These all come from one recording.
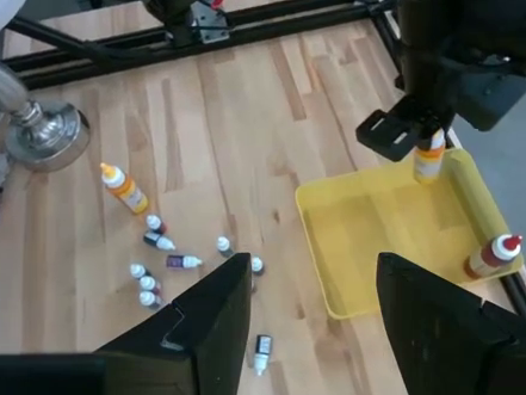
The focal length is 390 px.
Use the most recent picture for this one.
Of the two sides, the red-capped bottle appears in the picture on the right.
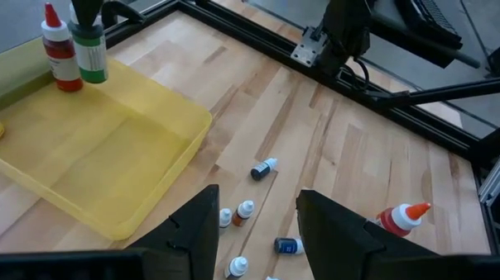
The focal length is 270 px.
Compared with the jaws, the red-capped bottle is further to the left in the image.
